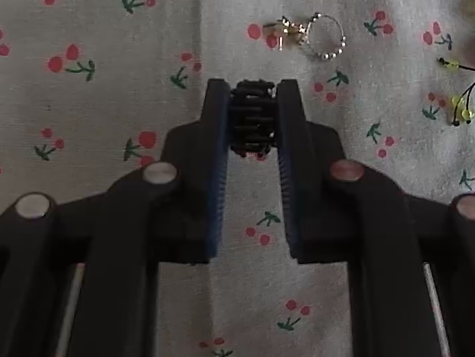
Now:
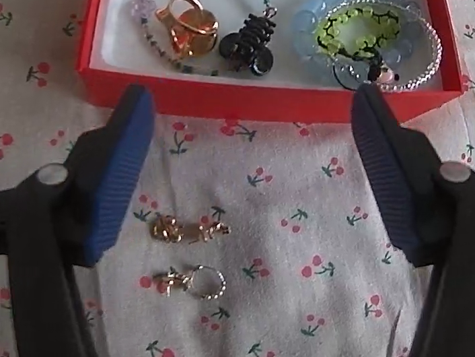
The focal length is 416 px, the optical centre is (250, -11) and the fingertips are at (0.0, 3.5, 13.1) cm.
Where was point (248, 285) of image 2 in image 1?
[370, 43]
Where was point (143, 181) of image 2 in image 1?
out of view
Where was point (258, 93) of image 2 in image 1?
out of view
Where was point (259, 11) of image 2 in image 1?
out of view
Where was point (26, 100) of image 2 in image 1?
out of view
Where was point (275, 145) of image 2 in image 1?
out of view
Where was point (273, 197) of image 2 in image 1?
out of view
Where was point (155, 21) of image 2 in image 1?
out of view
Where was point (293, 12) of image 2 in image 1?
out of view
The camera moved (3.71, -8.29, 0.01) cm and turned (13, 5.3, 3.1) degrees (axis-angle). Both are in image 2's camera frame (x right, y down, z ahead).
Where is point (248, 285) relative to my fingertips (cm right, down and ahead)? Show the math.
Same point in image 1: (370, 43)
Lens distortion: too large to triangulate
Estimated depth ~ 16.0 cm
Right of the camera ~ -0.1 cm
Down from the camera ~ 14.0 cm
Offset = (right, down, depth) - fingertips = (-0.1, 14.0, 16.0) - (0.0, 3.5, 13.1) = (-0.1, 10.5, 2.9) cm
Between the fingers? no
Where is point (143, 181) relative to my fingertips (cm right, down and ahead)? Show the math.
Same point in image 1: out of view, so can't triangulate
Estimated depth ~ 17.8 cm
Right of the camera ~ -5.1 cm
Down from the camera ~ 9.1 cm
Offset = (right, down, depth) - fingertips = (-5.1, 9.1, 17.8) - (0.0, 3.5, 13.1) = (-5.1, 5.6, 4.7) cm
Between the fingers? no
